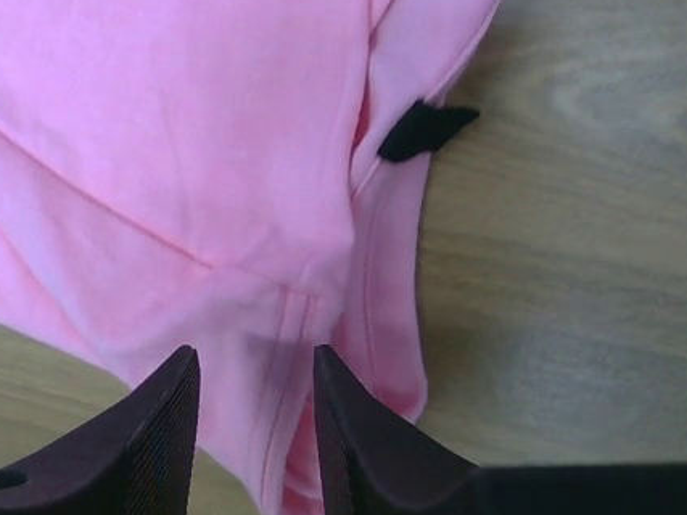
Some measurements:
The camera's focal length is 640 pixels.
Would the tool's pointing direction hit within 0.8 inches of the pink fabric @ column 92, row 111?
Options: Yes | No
No
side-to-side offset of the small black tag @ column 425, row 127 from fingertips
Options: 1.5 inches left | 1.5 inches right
1.5 inches right
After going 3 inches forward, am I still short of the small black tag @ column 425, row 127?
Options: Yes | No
No
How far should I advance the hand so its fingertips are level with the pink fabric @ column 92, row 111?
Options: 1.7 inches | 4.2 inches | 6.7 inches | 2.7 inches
2.7 inches
